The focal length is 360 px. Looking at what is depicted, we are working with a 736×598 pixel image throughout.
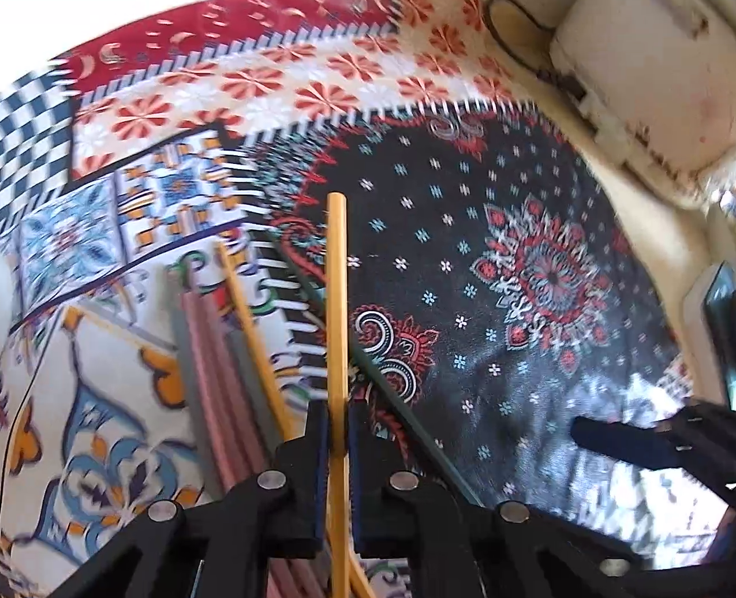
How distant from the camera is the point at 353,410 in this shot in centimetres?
10.9

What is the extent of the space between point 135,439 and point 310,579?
0.090 metres

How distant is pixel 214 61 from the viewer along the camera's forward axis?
189 mm

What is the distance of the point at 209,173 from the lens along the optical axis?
0.158 meters

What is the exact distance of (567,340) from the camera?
171 mm

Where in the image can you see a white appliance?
(668, 66)

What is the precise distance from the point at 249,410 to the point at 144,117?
0.182m

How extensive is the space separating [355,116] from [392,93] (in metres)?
0.040

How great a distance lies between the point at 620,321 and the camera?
187 millimetres

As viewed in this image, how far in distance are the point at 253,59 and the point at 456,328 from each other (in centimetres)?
21.8

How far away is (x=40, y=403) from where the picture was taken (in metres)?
0.102

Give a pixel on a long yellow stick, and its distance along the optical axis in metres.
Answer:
[336,320], 0.121 metres

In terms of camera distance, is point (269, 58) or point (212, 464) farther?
point (269, 58)

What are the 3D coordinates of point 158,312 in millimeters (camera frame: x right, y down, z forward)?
(-88, 5, 130)

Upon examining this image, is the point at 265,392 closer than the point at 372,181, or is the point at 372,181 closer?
the point at 265,392

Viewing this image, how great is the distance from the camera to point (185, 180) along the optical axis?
154 mm

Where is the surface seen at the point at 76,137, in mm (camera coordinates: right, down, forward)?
(-178, -107, 148)

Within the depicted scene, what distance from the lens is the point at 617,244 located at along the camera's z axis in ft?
0.694
